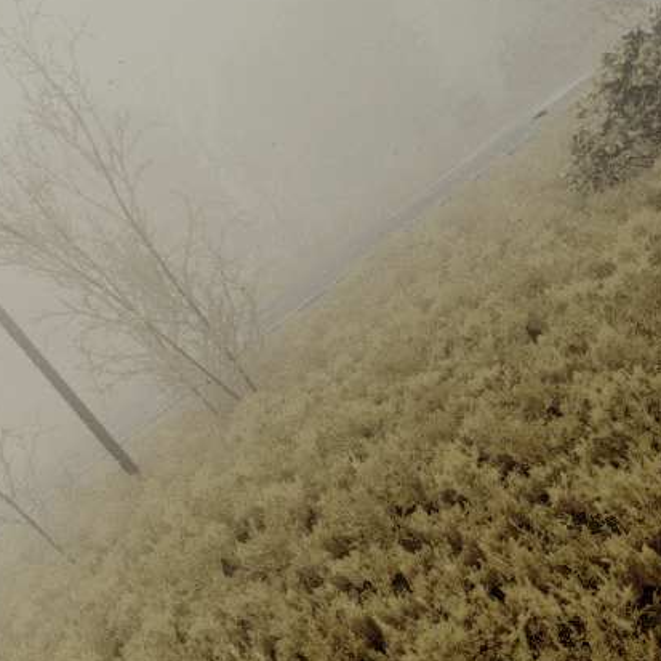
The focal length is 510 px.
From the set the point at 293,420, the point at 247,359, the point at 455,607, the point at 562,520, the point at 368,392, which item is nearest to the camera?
the point at 455,607

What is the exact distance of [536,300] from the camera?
7.88m

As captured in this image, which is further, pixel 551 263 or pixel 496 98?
pixel 496 98

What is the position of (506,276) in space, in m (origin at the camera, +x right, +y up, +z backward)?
(3.00, 0.88, -9.66)

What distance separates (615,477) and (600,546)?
1.66ft

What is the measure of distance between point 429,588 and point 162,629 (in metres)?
3.22

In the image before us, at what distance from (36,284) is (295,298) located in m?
25.6

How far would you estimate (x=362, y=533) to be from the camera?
5668mm

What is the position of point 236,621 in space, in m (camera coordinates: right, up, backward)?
(-0.98, -3.05, -4.97)

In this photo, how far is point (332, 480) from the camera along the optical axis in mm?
6952

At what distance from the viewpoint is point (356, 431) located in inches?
307

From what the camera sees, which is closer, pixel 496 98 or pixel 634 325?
pixel 634 325

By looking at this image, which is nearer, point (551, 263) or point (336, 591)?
point (336, 591)

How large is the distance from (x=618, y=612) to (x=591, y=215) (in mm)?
8264

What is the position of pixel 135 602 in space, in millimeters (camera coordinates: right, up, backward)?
(-2785, -3895, -6637)

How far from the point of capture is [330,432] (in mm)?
8039

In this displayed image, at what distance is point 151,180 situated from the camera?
34.3 m

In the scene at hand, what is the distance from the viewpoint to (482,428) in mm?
5895

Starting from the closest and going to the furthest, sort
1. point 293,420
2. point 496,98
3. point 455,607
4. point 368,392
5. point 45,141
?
1. point 455,607
2. point 368,392
3. point 293,420
4. point 45,141
5. point 496,98

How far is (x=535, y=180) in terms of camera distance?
13.7 metres
